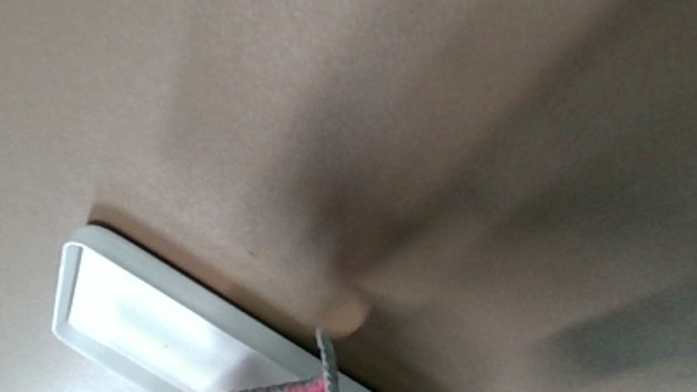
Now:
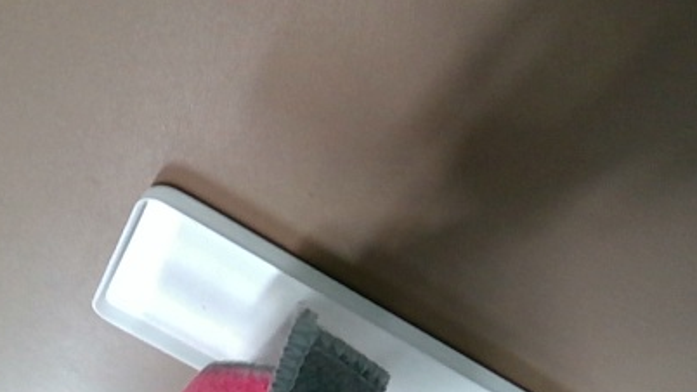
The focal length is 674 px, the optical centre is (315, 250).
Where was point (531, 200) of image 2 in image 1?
[506, 291]
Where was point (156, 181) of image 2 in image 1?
[90, 219]
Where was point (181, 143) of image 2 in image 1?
[106, 182]
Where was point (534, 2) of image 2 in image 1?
[487, 59]
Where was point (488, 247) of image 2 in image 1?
[459, 333]
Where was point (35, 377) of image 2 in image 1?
[29, 378]
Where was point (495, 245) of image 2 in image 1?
[467, 332]
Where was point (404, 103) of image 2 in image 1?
[339, 166]
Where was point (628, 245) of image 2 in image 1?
[632, 356]
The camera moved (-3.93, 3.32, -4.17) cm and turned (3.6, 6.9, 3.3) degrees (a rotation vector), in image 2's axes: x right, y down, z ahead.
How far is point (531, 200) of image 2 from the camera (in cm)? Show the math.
Match in image 1: (506, 291)
Lens distortion: small
With the camera's turn undone = (506, 291) rotated by (-3.6, -6.9, -3.3) degrees = (425, 324)
Shift in y = 324 − 200 = 124 px
Pixels from centre = 324 − 250 = 74 px
Depth = (focal length × move down − pixels from centre × move ahead) / shift = (674 × 3.32 − 74 × (-4.17)) / 124 = (2237.68 − (-308.58)) / 124 = 2546.26 / 124 = 20.5 cm
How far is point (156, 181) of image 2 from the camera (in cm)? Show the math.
Match in image 1: (90, 219)
Lens distortion: small
With the camera's turn undone = (90, 219) rotated by (-3.6, -6.9, -3.3) degrees = (-5, 277)
Shift in x = -5 − 156 = -161 px
Pixels from centre = -5 − 315 = -320 px
Depth = (focal length × move right − pixels from centre × move ahead) / shift = (674 × (-3.93) − (-320) × (-4.17)) / (-161) = (-2648.82 − 1334.4) / (-161) = -3983.22 / (-161) = 24.7 cm
